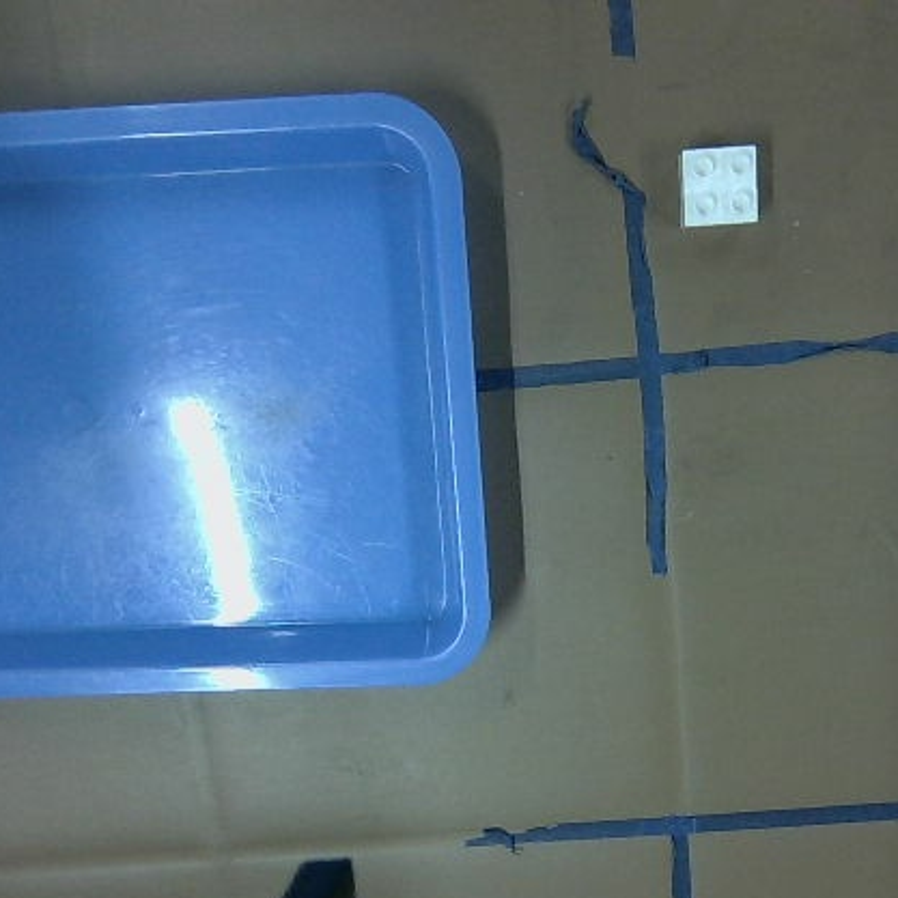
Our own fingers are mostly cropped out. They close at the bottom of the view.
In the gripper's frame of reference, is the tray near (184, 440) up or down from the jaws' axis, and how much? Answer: It's 0.058 metres up in the gripper's frame.
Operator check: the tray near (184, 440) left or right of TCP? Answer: Pretty sure it's left.
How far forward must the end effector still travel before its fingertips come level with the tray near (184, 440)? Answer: 0.331 metres ahead.
